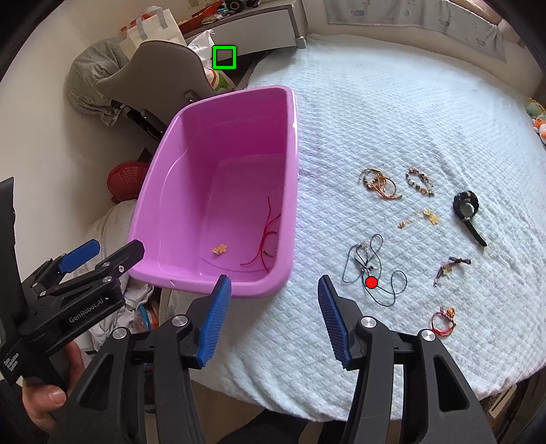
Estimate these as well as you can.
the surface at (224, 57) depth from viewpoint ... 26.3in
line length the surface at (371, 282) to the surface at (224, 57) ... 39.7in
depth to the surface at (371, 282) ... 13.6in
